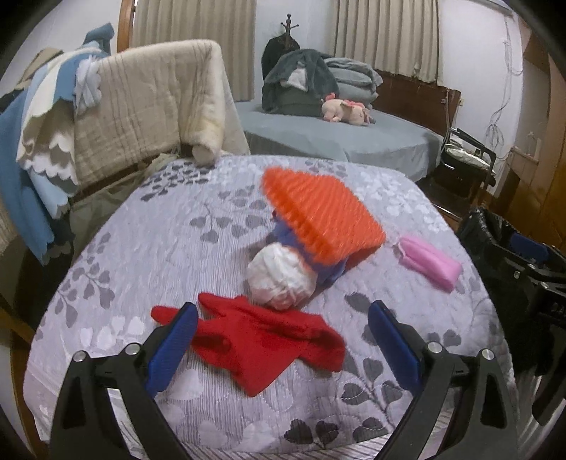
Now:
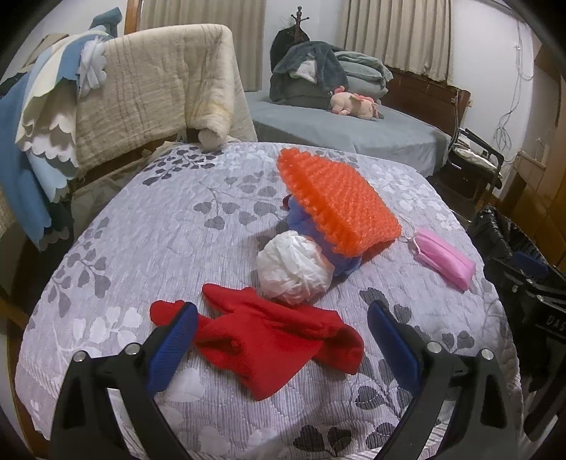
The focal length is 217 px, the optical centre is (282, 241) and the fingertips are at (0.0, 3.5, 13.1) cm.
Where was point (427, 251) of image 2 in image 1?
[412, 255]
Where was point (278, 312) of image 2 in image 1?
[267, 316]
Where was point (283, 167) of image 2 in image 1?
[267, 185]
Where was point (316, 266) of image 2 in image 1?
[299, 274]
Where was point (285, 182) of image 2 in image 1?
[269, 199]
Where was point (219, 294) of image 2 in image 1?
[213, 302]
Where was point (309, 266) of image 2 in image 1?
[292, 275]
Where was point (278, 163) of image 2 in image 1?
[262, 182]
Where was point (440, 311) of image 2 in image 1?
[426, 312]
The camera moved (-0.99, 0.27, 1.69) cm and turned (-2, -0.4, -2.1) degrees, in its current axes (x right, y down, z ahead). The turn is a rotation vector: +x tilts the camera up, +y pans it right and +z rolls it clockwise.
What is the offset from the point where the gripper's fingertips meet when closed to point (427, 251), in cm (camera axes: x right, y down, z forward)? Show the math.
Match in image 1: (412, 255)
Lens distortion: too large to triangulate
Depth by eye ≈ 20.6 cm
Right of the camera ≈ 16.4 cm
Down from the camera ≈ 1.2 cm
From the fingertips = (right, down, depth) − fingertips = (16.4, 1.2, 20.6) − (0.0, 3.5, 13.1) = (16.4, -2.3, 7.5) cm
Between the fingers? no
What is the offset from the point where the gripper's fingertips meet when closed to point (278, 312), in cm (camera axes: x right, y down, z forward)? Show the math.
Match in image 1: (267, 316)
Lens distortion: too large to triangulate
Depth by eye ≈ 14.0 cm
Right of the camera ≈ -0.3 cm
Down from the camera ≈ 4.8 cm
From the fingertips = (right, down, depth) − fingertips = (-0.3, 4.8, 14.0) − (0.0, 3.5, 13.1) = (-0.3, 1.3, 0.9) cm
Between the fingers? maybe
